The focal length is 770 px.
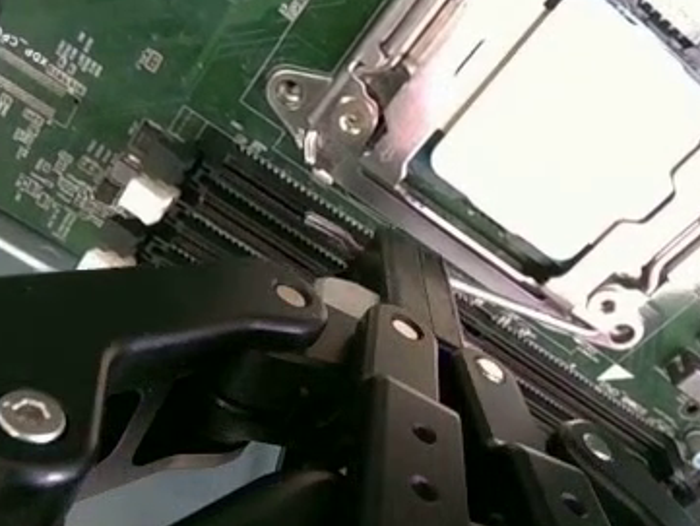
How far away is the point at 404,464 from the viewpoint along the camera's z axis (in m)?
0.083

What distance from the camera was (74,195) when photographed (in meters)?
0.171

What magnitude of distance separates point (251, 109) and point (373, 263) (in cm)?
4.1

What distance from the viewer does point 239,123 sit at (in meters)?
0.160

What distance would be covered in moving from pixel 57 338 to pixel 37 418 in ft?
0.043

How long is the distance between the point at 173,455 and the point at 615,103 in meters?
0.101

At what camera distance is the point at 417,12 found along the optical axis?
0.457 ft

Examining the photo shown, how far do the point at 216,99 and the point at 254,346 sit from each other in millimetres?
70

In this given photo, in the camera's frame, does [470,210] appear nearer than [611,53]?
No

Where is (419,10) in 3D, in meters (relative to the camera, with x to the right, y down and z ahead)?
(0.012, -0.044, 0.139)

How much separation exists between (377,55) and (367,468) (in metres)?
0.088

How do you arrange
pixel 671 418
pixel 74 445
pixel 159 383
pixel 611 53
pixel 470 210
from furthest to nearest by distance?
1. pixel 671 418
2. pixel 470 210
3. pixel 611 53
4. pixel 159 383
5. pixel 74 445

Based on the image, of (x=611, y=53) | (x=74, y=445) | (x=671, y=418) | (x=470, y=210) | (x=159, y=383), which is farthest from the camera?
(x=671, y=418)

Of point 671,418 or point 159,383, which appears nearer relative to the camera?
point 159,383

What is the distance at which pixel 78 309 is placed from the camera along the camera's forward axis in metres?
0.088

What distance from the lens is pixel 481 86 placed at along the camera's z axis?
14.5 centimetres

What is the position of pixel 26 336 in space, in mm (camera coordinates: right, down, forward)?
(-34, 8, 80)

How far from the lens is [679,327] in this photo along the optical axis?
7.02 inches

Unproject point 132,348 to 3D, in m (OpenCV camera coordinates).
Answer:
(-0.025, 0.010, 0.087)

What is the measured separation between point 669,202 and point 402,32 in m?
0.063

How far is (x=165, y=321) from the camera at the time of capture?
3.69 inches

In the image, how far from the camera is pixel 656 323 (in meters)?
0.178
